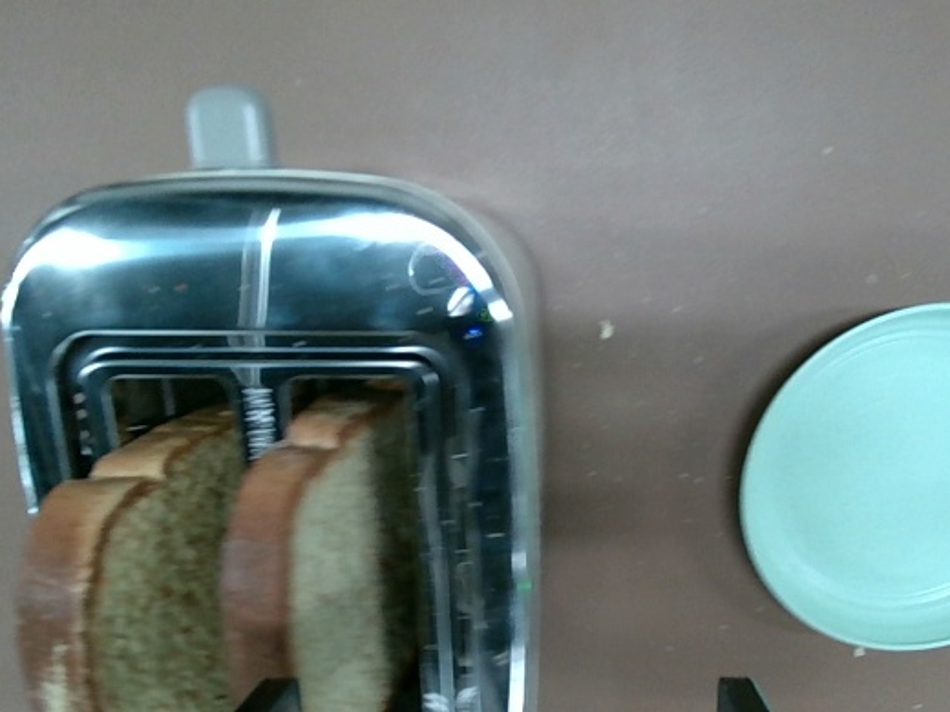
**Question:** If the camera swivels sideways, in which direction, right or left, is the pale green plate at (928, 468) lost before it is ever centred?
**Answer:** left

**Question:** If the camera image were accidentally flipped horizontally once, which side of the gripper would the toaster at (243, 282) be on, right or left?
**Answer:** right

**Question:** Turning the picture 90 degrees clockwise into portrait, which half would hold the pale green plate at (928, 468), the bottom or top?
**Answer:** bottom

